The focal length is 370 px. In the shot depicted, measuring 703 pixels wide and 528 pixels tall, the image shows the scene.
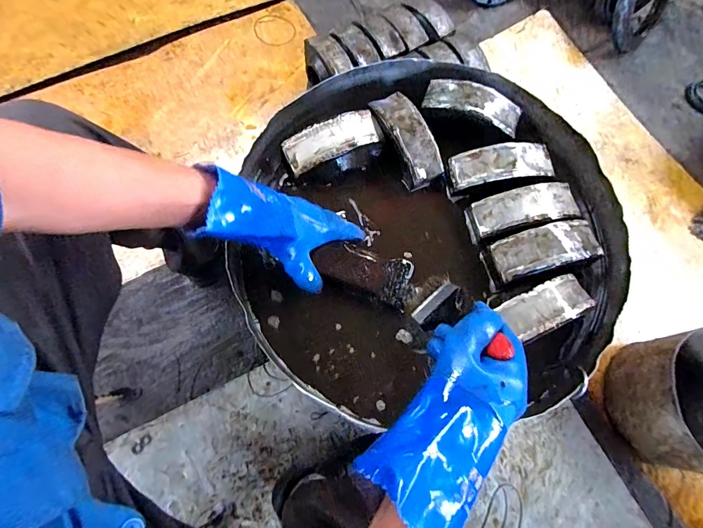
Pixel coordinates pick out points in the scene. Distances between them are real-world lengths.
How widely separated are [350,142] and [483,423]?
0.425 meters

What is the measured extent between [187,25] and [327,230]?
3.352ft

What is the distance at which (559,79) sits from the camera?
3.657 ft

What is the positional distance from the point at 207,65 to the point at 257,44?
16.7 cm

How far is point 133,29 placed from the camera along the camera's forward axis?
1.104 metres

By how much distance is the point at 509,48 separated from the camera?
1.122 meters

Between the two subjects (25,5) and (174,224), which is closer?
(174,224)

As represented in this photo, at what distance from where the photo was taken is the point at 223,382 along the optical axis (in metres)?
0.809

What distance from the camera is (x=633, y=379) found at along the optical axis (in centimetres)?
78.9

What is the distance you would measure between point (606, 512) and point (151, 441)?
95.6cm

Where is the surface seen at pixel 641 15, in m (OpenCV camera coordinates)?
(0.911, -0.781, 1.174)

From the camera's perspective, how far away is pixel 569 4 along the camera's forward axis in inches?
45.77

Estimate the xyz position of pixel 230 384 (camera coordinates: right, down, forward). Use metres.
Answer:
(-0.262, 0.259, 0.808)

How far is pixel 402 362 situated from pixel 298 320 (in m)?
0.160

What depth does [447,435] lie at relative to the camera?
0.290m

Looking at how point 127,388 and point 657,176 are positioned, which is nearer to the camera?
point 127,388

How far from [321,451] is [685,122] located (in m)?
1.339

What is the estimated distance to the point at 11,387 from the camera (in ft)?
0.780

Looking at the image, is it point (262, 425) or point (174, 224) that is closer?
point (174, 224)

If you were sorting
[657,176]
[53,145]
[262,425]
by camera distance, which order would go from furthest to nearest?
[657,176] → [262,425] → [53,145]

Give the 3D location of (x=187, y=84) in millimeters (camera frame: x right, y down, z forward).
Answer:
(-468, -513, 1068)

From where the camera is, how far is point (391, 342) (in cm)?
53.7

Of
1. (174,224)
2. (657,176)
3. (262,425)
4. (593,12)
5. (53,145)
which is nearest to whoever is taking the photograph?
(53,145)
